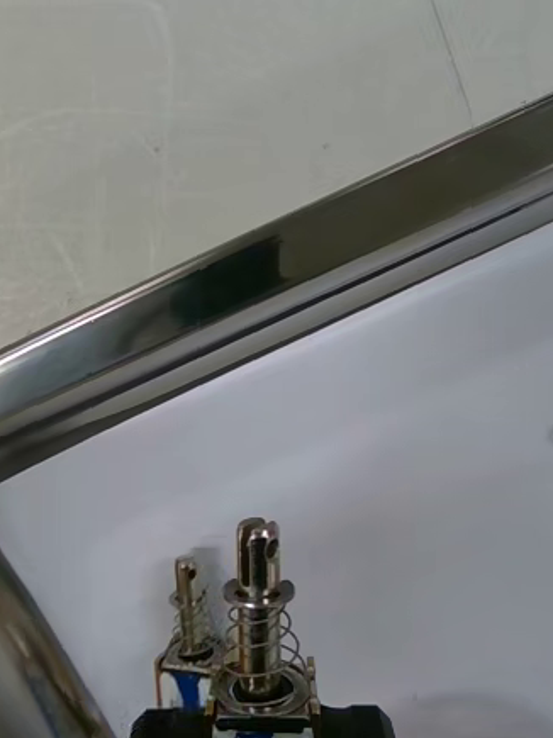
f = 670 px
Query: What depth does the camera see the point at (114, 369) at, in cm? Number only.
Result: 12.2
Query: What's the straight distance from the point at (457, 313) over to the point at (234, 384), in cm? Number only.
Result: 5.3
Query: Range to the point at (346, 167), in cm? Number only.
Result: 15.0
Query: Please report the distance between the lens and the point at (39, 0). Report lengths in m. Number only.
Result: 0.142
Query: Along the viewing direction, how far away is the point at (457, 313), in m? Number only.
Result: 0.154
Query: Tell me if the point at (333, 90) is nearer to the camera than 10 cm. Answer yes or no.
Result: no
